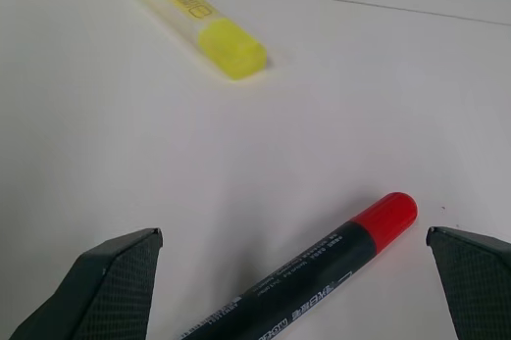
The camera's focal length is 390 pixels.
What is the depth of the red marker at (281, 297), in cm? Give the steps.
Real size: about 1.7 cm
Edges: (266, 277), (296, 318)
Apparent size = sqrt((296 - 266)^2 + (318 - 277)^2) = 51 px
Depth = focal length * real size / apparent size = 390 * 1.7 / 51 = 13.0 cm
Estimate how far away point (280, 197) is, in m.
0.167
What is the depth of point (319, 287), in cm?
13.8
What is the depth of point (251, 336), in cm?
12.5
